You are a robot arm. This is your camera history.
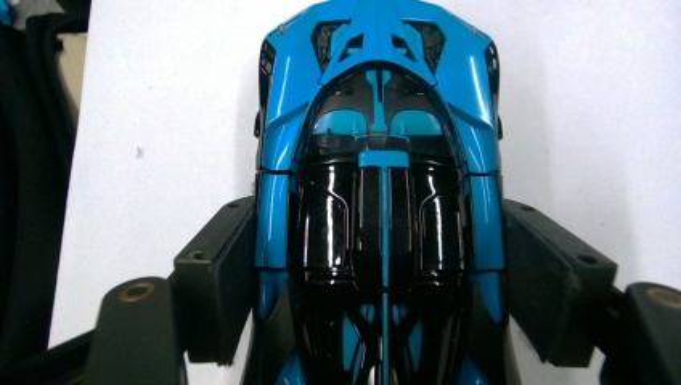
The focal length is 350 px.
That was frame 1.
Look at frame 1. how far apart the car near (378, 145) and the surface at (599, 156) Roughly 8.4 cm.
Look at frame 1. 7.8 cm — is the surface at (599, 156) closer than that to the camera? No
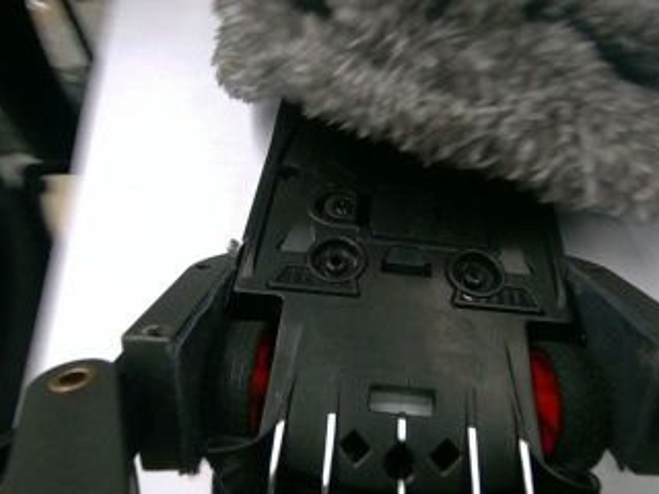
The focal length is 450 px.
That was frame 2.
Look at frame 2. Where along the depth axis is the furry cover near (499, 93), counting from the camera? Its depth is about 8.3 cm.
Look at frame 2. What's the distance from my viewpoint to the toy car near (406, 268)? The camera is 7.6 cm from the toy car near (406, 268).
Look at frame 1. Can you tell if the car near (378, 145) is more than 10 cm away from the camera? No
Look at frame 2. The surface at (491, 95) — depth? About 8.3 cm.
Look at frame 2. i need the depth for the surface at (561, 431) The depth is 6.5 cm.
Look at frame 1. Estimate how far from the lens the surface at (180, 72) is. I'd estimate 12.3 cm.
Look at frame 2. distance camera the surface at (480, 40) Depth: 8.4 cm.
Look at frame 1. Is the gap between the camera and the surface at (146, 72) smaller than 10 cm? No
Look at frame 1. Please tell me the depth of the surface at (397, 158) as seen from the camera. Maybe 7.7 cm.
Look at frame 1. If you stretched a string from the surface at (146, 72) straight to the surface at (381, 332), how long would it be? roughly 11.8 cm
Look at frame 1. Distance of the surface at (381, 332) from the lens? Maybe 7.2 cm.
